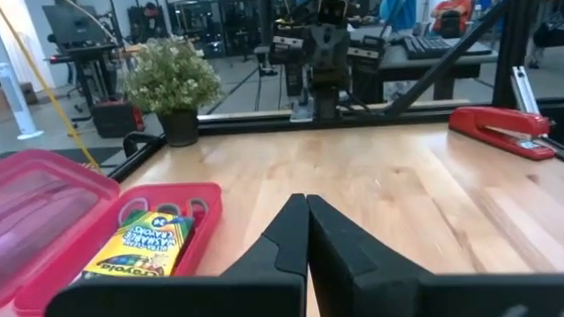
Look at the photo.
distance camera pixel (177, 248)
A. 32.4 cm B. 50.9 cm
A. 32.4 cm
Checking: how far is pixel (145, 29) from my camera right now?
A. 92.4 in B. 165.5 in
B. 165.5 in
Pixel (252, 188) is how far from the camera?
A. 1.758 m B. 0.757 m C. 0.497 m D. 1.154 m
C. 0.497 m
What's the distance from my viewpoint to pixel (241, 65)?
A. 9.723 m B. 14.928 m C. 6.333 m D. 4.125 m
D. 4.125 m
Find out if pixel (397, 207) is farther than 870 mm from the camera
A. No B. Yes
A. No
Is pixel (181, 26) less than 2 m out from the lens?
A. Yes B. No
B. No
